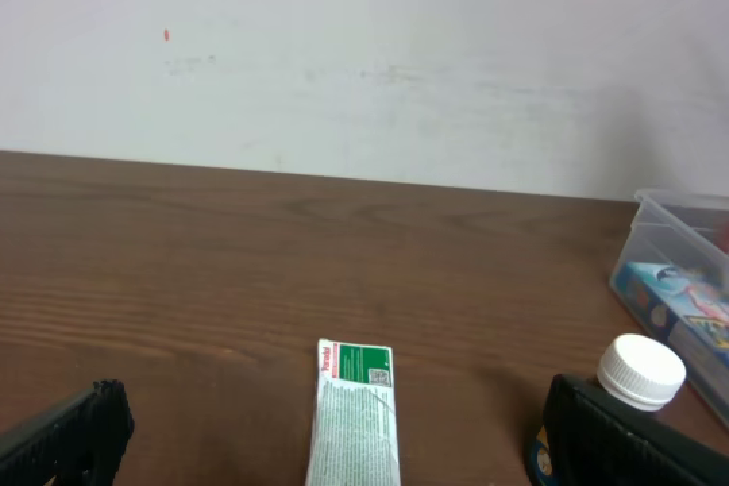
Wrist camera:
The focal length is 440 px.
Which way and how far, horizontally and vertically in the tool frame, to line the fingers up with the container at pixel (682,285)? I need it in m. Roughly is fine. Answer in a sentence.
Aligning the claw with the container at pixel (682,285) in the tool frame takes 0.29 metres to the right and 0.11 metres down.

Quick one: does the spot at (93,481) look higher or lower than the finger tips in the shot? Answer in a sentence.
In the shot, the spot at (93,481) appears lower than the finger tips.

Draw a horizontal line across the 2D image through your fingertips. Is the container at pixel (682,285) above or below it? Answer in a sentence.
The container at pixel (682,285) appears above the fingertips in the 2D image.

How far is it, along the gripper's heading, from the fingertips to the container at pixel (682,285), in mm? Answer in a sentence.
The along-axis distance from the fingertips to the container at pixel (682,285) works out to 234 millimetres.

